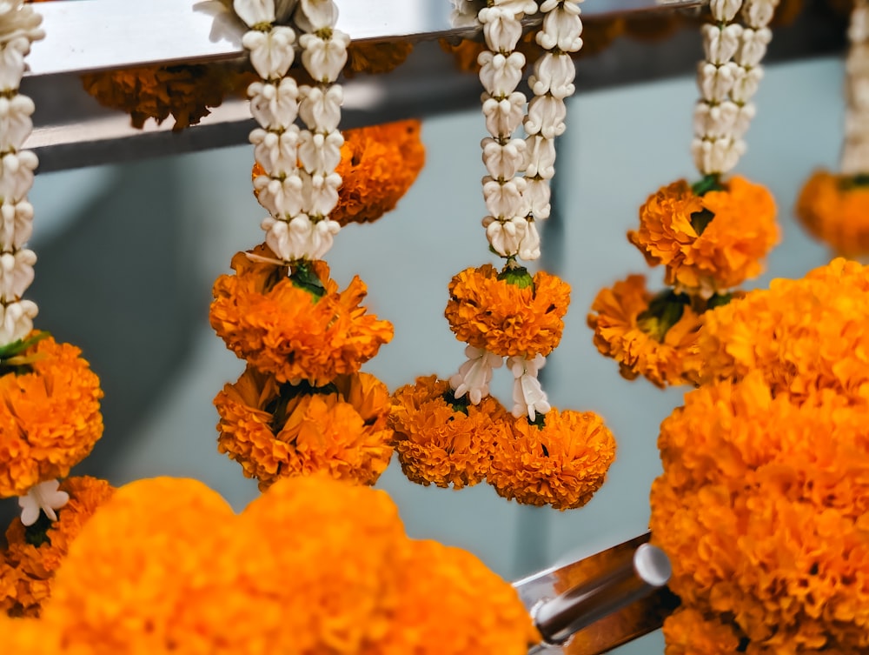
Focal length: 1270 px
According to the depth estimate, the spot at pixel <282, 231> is forty-two centimetres from the camera.
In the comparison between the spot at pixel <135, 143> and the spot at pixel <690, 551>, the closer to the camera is the spot at pixel <690, 551>.
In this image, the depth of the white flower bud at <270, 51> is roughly forty-one centimetres.
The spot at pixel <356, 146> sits fifty-three centimetres from the camera.
